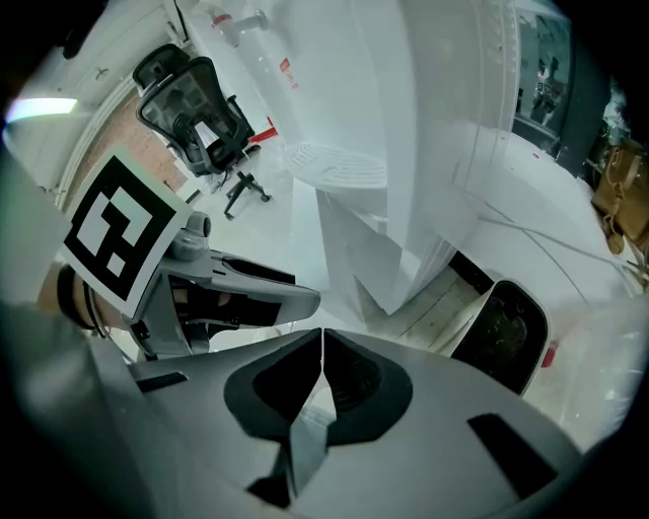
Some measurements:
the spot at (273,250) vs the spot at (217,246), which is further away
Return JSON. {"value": "spot at (217,246)"}
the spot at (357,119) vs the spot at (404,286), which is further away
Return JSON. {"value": "spot at (404,286)"}
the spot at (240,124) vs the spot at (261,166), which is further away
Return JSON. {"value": "spot at (240,124)"}
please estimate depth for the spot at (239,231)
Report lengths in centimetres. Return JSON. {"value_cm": 102.5}
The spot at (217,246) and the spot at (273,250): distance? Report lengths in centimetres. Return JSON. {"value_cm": 61.5}
